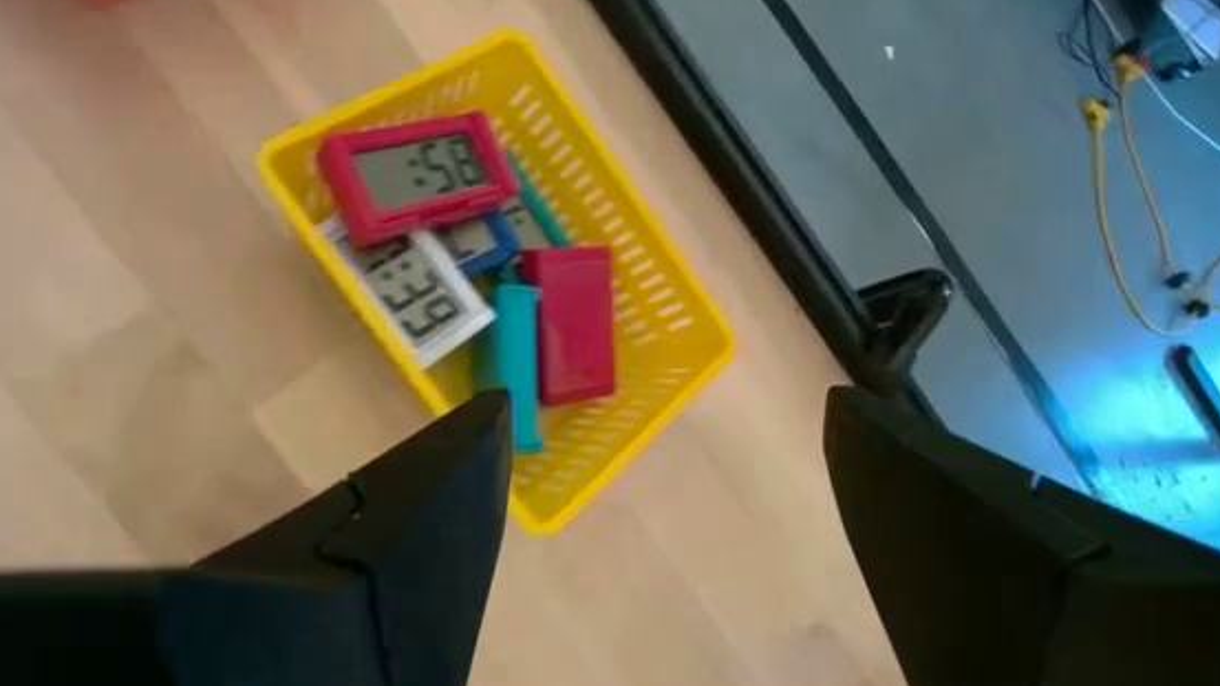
Give me a length estimate for the red digital clock. Measure in inches.
2.4
How far is it from the red digital clock at <420, 173> over to the yellow bin at <493, 80> (inches)?
2.3
Quick check: the red digital clock wider than 0.6 inches?
yes
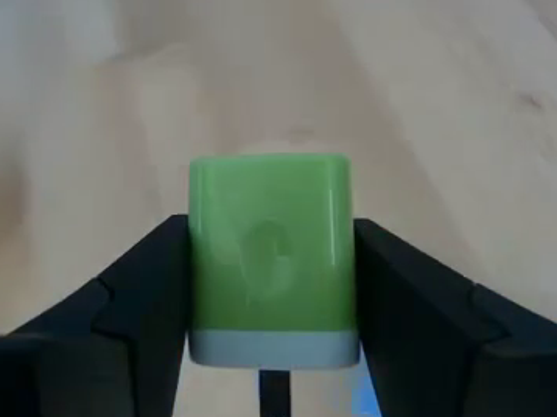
Quick check: the green charger wider than 2 inches?
no
